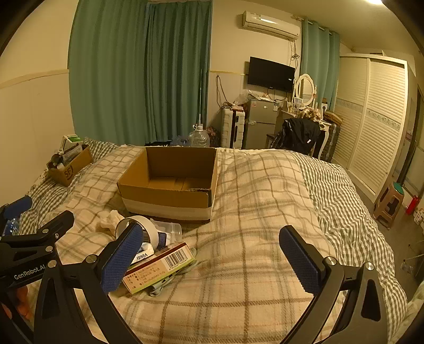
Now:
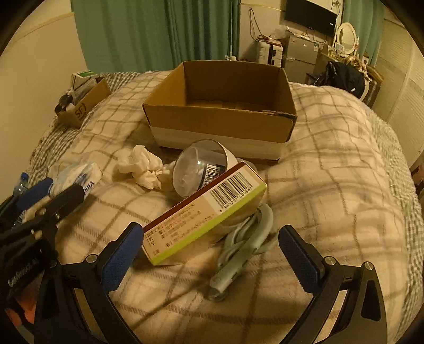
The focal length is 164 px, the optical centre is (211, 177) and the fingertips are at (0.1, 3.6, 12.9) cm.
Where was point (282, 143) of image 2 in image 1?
[206, 208]
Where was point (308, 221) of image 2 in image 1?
[213, 255]
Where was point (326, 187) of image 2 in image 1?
[232, 234]
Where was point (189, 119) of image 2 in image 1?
[145, 196]
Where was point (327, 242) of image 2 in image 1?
[221, 266]
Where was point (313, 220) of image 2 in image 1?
[216, 254]
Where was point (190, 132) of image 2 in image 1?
[147, 204]
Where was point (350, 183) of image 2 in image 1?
[254, 229]
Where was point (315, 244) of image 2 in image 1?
[212, 268]
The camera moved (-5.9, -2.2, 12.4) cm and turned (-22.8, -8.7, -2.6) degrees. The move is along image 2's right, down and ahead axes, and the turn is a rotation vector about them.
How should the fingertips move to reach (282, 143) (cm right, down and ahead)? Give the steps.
In image 1: (206, 208)
Lens distortion: too large to triangulate
Depth ~ 21.5 cm
Right of the camera ~ 10.0 cm
Down from the camera ~ -4.8 cm
From the fingertips = (right, down, depth) - fingertips = (10.0, -4.8, 21.5) - (0.1, 3.6, 12.9) = (9.9, -8.4, 8.6) cm
Between the fingers? no
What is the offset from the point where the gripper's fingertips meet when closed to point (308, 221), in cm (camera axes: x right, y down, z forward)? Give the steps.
In image 1: (213, 255)
Lens distortion: too large to triangulate
Depth ~ 13.8 cm
Right of the camera ~ 9.6 cm
Down from the camera ~ 4.4 cm
From the fingertips = (right, down, depth) - fingertips = (9.6, 4.4, 13.8) - (0.1, 3.6, 12.9) = (9.5, 0.8, 0.9) cm
Between the fingers? no
